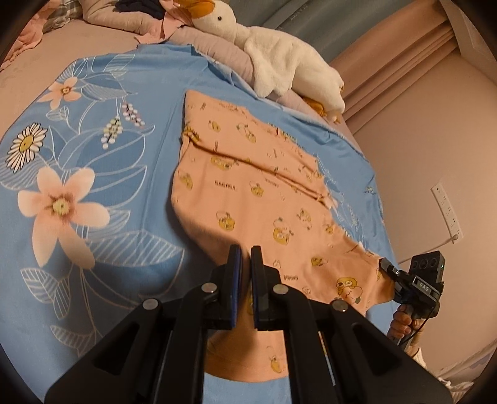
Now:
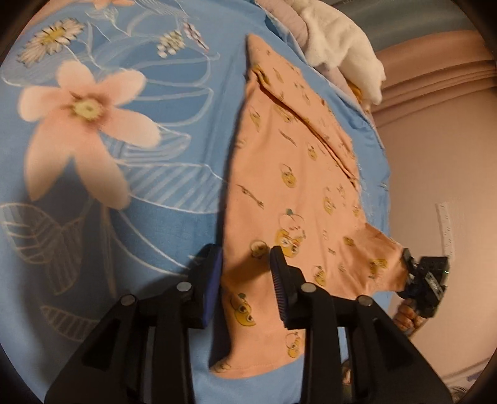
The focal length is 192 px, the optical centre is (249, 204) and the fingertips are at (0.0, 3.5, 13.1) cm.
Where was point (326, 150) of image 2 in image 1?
[280, 180]
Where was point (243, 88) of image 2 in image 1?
[178, 151]
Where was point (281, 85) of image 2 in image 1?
[218, 135]
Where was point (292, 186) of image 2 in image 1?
[231, 229]
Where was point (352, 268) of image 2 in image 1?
[318, 289]
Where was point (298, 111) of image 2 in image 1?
[235, 155]
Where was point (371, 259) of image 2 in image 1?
[339, 278]
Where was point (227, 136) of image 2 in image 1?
[162, 201]
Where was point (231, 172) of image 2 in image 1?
[167, 229]
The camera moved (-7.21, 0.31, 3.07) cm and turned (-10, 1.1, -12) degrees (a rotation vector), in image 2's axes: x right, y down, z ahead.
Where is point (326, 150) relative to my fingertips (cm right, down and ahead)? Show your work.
In image 1: (280, 180)
Lens distortion: too large to triangulate
Estimated depth ≈ 31.5 cm
Right of the camera ≈ 14.0 cm
Down from the camera ≈ -9.6 cm
From the fingertips = (right, down, depth) − fingertips = (14.0, -9.6, 31.5) − (0.0, 3.5, 13.1) = (14.0, -13.1, 18.4) cm
Between the fingers? no
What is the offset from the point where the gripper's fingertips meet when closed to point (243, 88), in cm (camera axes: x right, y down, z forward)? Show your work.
In image 1: (178, 151)
Lens distortion: too large to triangulate
Estimated depth ≈ 18.2 cm
Right of the camera ≈ -0.6 cm
Down from the camera ≈ -12.7 cm
From the fingertips = (right, down, depth) − fingertips = (-0.6, -12.7, 18.2) − (0.0, 3.5, 13.1) = (-0.6, -16.2, 5.1) cm
Between the fingers? no
